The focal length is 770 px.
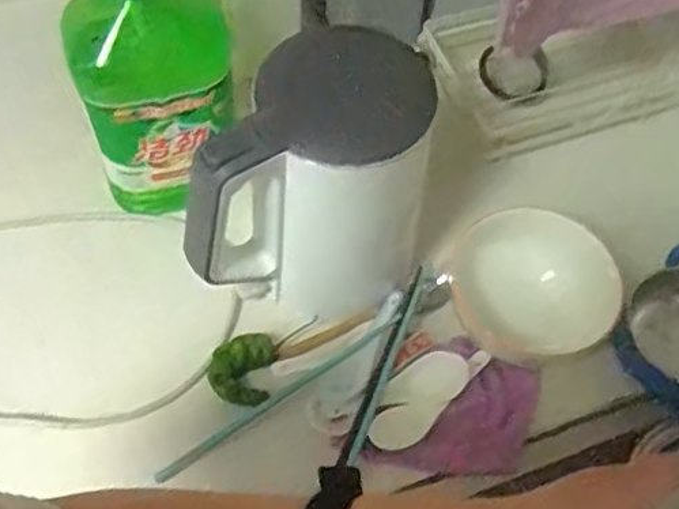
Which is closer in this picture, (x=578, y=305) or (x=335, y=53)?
(x=335, y=53)

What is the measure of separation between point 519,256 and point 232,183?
0.294m

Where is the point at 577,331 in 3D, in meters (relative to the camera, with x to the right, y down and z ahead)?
(0.198, 0.064, 0.643)

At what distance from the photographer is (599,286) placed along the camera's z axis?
64.9 centimetres

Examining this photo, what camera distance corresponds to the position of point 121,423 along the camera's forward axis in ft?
2.085

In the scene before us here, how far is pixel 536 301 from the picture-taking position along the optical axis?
671 millimetres

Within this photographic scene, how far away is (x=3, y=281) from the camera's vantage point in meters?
0.720

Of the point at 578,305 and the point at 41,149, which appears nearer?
the point at 578,305

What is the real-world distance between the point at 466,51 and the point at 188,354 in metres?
0.449

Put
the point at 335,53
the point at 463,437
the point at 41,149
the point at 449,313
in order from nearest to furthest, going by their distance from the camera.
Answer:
1. the point at 335,53
2. the point at 463,437
3. the point at 449,313
4. the point at 41,149

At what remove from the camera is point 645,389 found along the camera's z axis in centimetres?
65.6

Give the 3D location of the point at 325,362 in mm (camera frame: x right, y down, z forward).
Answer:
(-11, 91, 646)

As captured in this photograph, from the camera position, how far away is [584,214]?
821 millimetres

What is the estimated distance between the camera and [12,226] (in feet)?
2.424

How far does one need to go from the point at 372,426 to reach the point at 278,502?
27.3 centimetres

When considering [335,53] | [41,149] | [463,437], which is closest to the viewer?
[335,53]

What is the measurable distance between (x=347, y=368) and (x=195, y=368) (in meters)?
0.132

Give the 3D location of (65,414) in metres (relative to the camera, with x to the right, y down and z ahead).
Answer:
(-0.229, 0.134, 0.643)

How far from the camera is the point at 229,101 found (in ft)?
2.140

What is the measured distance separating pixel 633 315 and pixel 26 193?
22.87 inches

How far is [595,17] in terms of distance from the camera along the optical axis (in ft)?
2.130

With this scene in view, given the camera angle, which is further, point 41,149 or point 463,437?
point 41,149

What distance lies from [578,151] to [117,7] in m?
0.497
